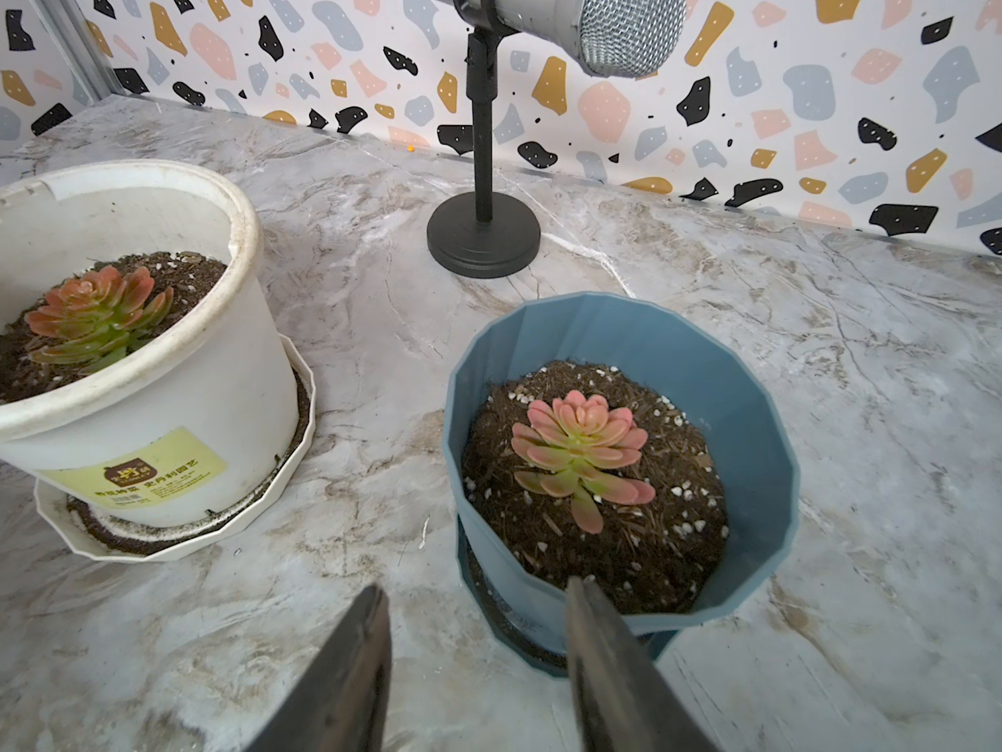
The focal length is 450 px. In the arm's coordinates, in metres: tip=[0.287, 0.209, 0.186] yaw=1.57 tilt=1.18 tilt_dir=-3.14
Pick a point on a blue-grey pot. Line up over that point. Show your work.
Blue-grey pot: pixel (748, 451)
Where the gripper would land: (484, 701)
Offset right in the image ≈ 0.114 m
Offset up in the image ≈ 0.073 m
Image right, in the arm's axes = (cos(yaw), sin(yaw)) = (cos(1.57), sin(1.57)) = (0.001, 1.000)
Image up, in the arm's axes = (-sin(yaw), cos(yaw)) = (-1.000, 0.001)
Move = offset right · image right + offset up · image up = 0.114 · (0.001, 1.000) + 0.073 · (-1.000, 0.001) = (-0.073, 0.114) m
Target = tip + move = (0.287, 0.209) + (-0.073, 0.114) = (0.214, 0.323) m
Distance to move = √((-0.073)² + 0.114²) = 0.135 m
Lined up to begin with (within 0.02 m)? 0.135 ≥ 0.02, so no
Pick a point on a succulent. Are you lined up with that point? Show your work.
Succulent: pixel (578, 451)
Where the gripper would land: (484, 701)
Offset right in the image ≈ 0.042 m
Offset up in the image ≈ 0.076 m
Image right, in the arm's axes = (cos(yaw), sin(yaw)) = (cos(1.57), sin(1.57)) = (0.001, 1.000)
Image up, in the arm's axes = (-sin(yaw), cos(yaw)) = (-1.000, 0.001)
Move = offset right · image right + offset up · image up = 0.042 · (0.001, 1.000) + 0.076 · (-1.000, 0.001) = (-0.076, 0.042) m
Target = tip + move = (0.287, 0.209) + (-0.076, 0.042) = (0.211, 0.251) m
Distance to move = √((-0.076)² + 0.042²) = 0.087 m
Lined up (within 0.02 m)? 0.087 ≥ 0.02, so no
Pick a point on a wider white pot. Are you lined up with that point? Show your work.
Wider white pot: pixel (131, 425)
Where the gripper would land: (484, 701)
Offset right in the image ≈ -0.152 m
Offset up in the image ≈ 0.079 m
Image right, in the arm's axes = (cos(yaw), sin(yaw)) = (cos(1.57), sin(1.57)) = (0.001, 1.000)
Image up, in the arm's axes = (-sin(yaw), cos(yaw)) = (-1.000, 0.001)
Move = offset right · image right + offset up · image up = -0.152 · (0.001, 1.000) + 0.079 · (-1.000, 0.001) = (-0.079, -0.152) m
Target = tip + move = (0.287, 0.209) + (-0.079, -0.152) = (0.208, 0.057) m
Distance to move = √((-0.079)² + (-0.152)²) = 0.171 m
Lined up (within 0.02 m)? 0.171 ≥ 0.02, so no
